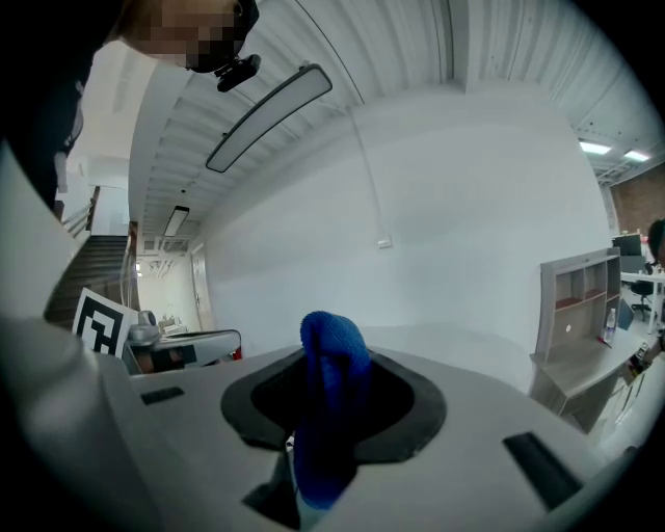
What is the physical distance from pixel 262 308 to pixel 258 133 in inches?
63.77

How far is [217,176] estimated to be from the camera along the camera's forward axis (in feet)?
5.095

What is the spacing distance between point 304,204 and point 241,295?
140.5 centimetres

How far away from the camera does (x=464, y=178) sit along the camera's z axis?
2.359 ft

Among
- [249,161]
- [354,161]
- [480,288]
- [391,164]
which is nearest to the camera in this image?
[480,288]

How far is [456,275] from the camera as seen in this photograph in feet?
2.591

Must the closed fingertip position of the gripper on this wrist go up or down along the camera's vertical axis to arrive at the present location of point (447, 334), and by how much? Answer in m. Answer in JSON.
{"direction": "down", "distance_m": 0.368}

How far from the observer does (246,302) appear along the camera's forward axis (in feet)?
5.783

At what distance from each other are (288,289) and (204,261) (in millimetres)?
2333

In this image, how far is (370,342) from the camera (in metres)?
1.060

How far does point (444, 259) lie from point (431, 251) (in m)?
0.087

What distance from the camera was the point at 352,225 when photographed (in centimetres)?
108.5

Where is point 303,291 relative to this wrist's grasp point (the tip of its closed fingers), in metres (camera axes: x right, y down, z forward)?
(-0.255, 0.156, 1.209)

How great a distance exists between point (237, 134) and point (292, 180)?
2.028 ft

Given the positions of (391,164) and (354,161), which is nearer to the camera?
(391,164)

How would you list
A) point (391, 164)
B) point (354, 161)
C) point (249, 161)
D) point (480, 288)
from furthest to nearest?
point (249, 161), point (354, 161), point (391, 164), point (480, 288)

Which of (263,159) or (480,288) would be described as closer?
(480,288)

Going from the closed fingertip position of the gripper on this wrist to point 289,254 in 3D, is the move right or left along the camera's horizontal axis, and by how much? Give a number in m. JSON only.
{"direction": "left", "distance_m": 0.399}

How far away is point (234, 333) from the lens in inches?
6.91

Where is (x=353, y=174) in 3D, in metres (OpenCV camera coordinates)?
(0.142, -0.690, 1.057)

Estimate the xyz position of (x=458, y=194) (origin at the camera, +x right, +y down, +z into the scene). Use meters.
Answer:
(0.750, -0.437, 0.751)

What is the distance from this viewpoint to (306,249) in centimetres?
128.4

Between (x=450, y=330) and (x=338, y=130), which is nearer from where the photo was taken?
(x=450, y=330)

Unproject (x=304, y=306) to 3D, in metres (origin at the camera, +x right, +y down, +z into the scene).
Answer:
(-0.256, 0.337, 1.320)

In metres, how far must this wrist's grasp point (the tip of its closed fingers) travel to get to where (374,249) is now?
0.969

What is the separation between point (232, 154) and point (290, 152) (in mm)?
590

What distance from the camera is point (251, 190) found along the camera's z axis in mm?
1639
